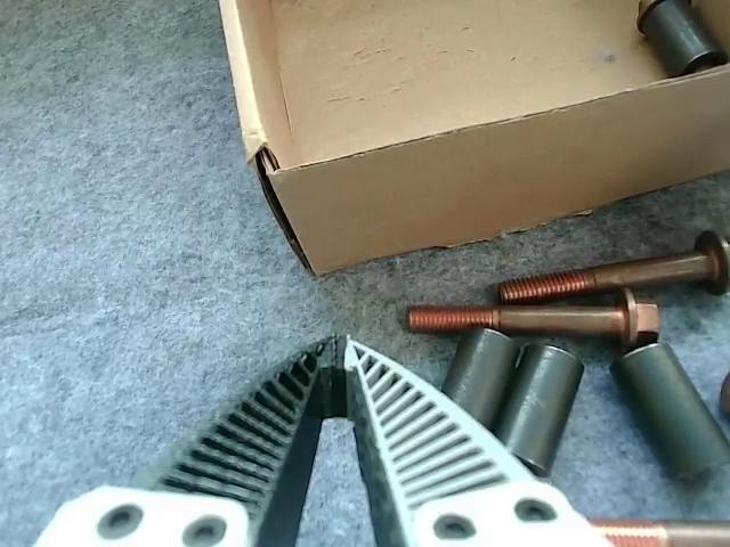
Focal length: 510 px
The distance between the lens and the sleeves at (540, 406) is 5.4 inches.
The distance between the lens and the surface at (468, 437) is 3.6 inches.
The distance between the lens and the surface at (139, 219) is 8.3 inches.
The distance between the lens and the surface at (463, 165) is 5.6 inches.
